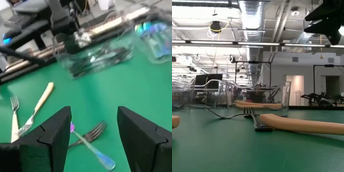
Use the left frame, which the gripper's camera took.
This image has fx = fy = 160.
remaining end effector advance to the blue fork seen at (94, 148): 0.160 m
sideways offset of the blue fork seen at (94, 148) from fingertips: 0.022 m to the right
